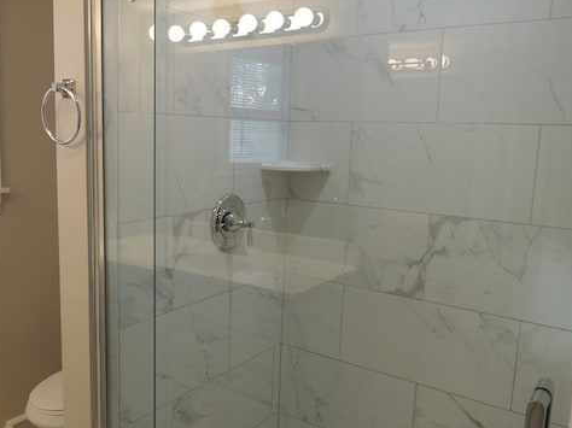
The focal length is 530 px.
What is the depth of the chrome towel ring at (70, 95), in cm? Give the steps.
Edge pixels: (62, 79), (61, 145)
Real span ≈ 18.9 cm
Span in the image = √((62 - 61)² + (145 - 79)²) = 66 px
Depth = focal length × real span / span in the image = 530 × 18.9 / 66 = 151.8 cm
